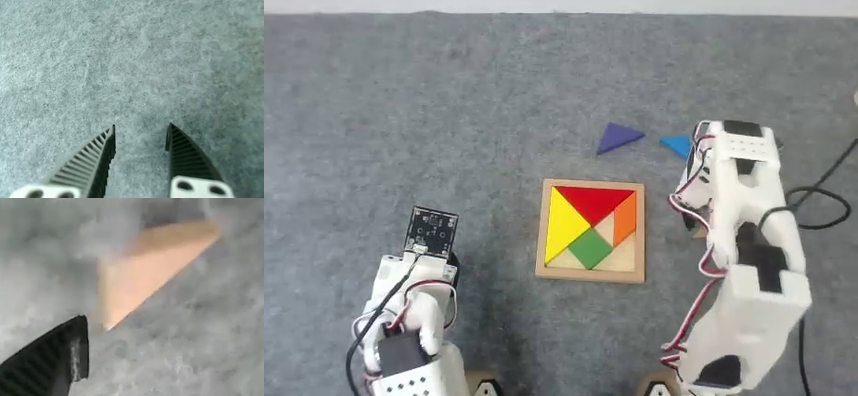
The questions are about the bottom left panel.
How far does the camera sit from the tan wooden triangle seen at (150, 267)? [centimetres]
12.3 centimetres
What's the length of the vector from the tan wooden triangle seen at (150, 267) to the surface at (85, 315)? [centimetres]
2.8 centimetres
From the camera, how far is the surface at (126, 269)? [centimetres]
12.3 centimetres
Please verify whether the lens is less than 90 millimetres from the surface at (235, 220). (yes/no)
no
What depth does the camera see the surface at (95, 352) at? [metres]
0.145 metres
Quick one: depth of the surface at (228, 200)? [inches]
4.5 inches
